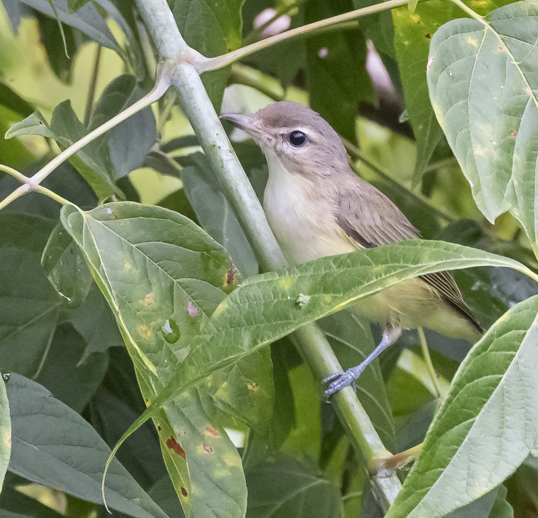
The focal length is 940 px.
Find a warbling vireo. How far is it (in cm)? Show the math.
Position in the image: (344, 223)
Endpoints: (258, 112), (468, 340)
Size in pixels = sqrt((468 - 258)**2 + (340 - 112)**2) = 310 px
Physical size ~ 8.6 cm
Distance from the camera = focal length * physical size / size in pixels = 940 * 8.6 / 310 = 26.1 cm
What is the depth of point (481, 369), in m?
0.160
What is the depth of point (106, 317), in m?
0.229
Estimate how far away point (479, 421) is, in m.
0.159
